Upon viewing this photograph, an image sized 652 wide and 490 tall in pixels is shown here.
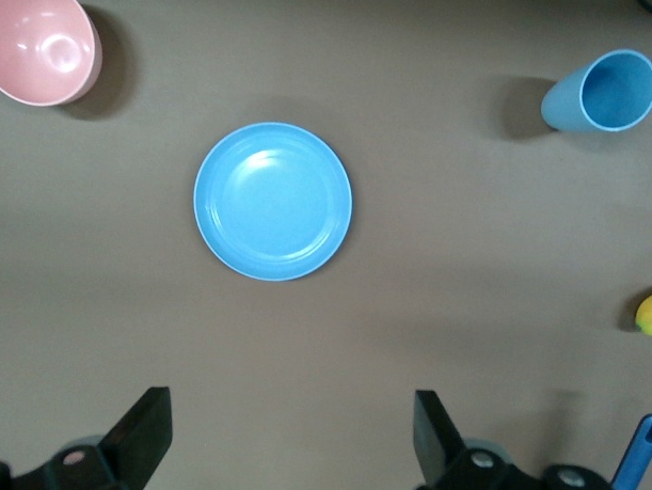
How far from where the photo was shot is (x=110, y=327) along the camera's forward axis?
1.872 ft

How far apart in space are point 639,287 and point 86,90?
753mm

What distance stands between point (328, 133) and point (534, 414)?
49.0cm

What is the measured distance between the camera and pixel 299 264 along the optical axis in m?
0.539

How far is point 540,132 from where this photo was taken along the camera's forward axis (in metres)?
0.521

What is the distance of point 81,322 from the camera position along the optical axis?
0.570 m

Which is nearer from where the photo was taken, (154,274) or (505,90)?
(505,90)

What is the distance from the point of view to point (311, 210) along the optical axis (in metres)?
0.533

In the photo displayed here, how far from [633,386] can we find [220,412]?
0.590 metres

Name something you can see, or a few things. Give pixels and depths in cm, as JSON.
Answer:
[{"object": "blue plate", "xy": [272, 201], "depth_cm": 53.2}]

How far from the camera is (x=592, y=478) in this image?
95 millimetres

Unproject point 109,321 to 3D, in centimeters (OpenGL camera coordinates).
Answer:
(-30.2, -10.7, -56.9)

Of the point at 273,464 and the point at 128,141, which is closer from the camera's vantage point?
the point at 128,141

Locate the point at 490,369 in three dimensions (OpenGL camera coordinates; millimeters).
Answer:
(231, -175, -576)

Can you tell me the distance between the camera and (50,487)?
0.095 metres

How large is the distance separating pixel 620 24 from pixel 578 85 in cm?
15.8

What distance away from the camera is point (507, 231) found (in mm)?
543
